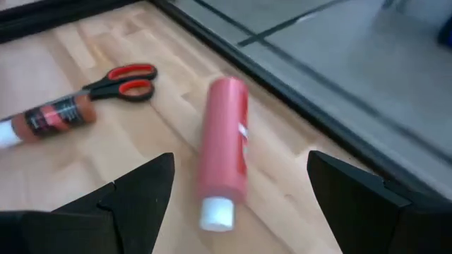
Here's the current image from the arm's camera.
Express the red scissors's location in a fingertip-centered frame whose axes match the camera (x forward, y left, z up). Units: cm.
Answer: (21.4, 14.7, 8.8)
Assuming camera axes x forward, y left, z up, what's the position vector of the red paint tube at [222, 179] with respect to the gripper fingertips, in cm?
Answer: (8.7, 1.4, -2.7)
